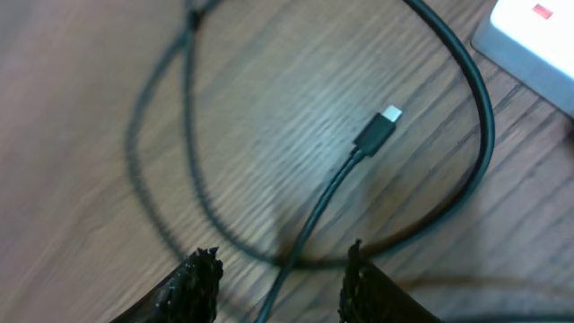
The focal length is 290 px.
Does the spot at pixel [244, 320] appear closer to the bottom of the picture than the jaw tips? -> Yes.
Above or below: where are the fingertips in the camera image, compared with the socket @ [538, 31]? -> In the camera image, the fingertips are below the socket @ [538, 31].
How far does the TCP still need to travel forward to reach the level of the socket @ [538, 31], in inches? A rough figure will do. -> Close to 2 inches.
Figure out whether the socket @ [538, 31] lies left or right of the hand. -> Right, as far as I can tell.
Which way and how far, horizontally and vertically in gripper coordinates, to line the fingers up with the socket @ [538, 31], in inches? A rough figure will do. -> Go 4 inches right and 3 inches up.
